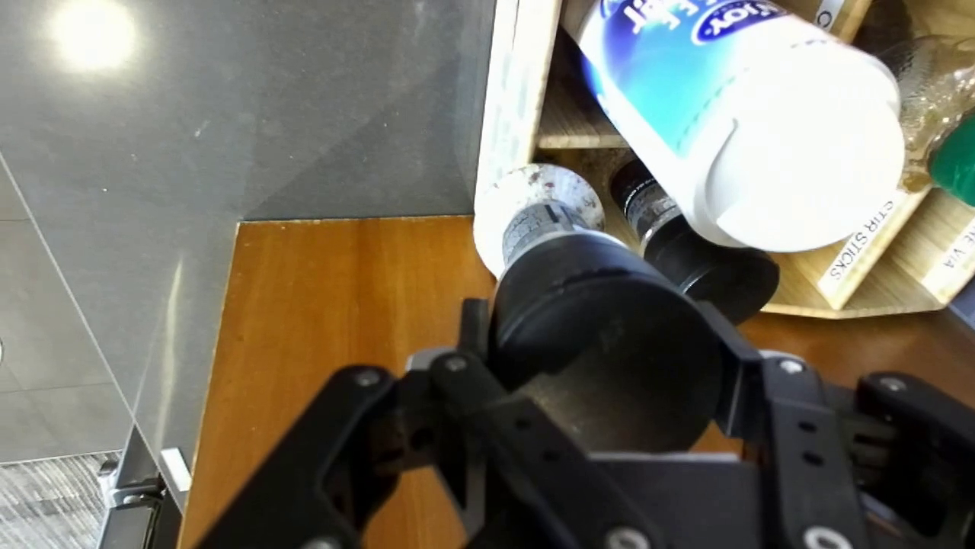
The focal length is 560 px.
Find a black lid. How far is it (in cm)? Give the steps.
Position in the image: (722, 275)
Endpoints: (655, 232), (768, 299)
Size in the image = sqrt((768 - 655)**2 + (299 - 232)**2) = 131 px
Actual size ~ 6.9 cm
Distance = focal length * actual size / size in the image = 560 * 6.9 / 131 = 29.5 cm
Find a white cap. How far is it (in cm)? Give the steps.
Position in the image: (807, 166)
Endpoints: (775, 250), (831, 48)
Size in the image = sqrt((831 - 775)**2 + (250 - 48)**2) = 210 px
Actual size ~ 6.6 cm
Distance = focal length * actual size / size in the image = 560 * 6.6 / 210 = 17.6 cm
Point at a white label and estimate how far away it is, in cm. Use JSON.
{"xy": [841, 268], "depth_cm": 35.4}
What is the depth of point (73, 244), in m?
0.371
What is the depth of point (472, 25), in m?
0.331
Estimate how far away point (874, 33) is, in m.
0.284
